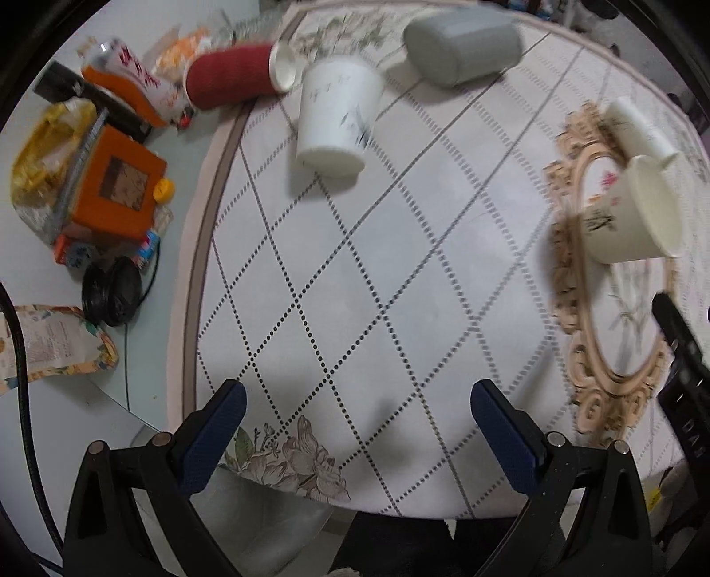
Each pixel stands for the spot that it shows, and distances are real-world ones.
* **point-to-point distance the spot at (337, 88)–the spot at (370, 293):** 16 cm
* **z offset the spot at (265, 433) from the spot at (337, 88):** 5 cm
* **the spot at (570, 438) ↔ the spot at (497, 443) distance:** 17 cm
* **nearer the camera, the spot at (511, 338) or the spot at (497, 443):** the spot at (497, 443)
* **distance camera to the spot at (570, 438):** 16 cm
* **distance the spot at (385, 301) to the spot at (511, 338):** 10 cm
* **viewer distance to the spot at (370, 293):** 20 cm
